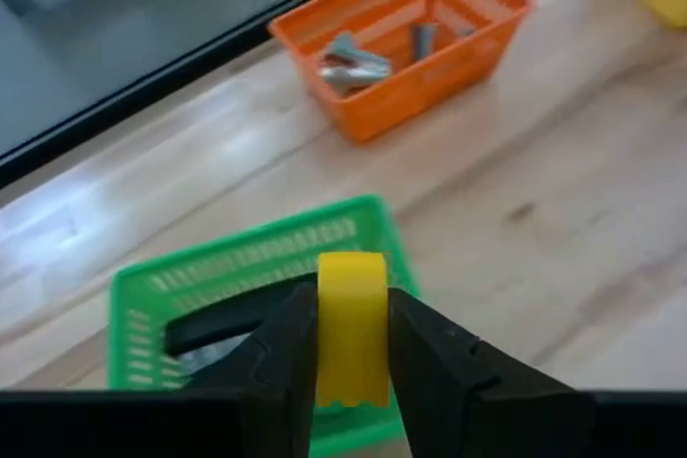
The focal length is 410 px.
**Question:** If a card slides sideways across the lens and the yellow tape roll at (351, 317) is still visible after the black stapler at (206, 333) is hidden, which side did the card come from, right or left?
Options: left | right
**Answer:** left

**Question:** After rotating the picture a whole turn, is the yellow tape roll at (351, 317) on the left or right of the black stapler at (206, 333)?
Options: left | right
**Answer:** right

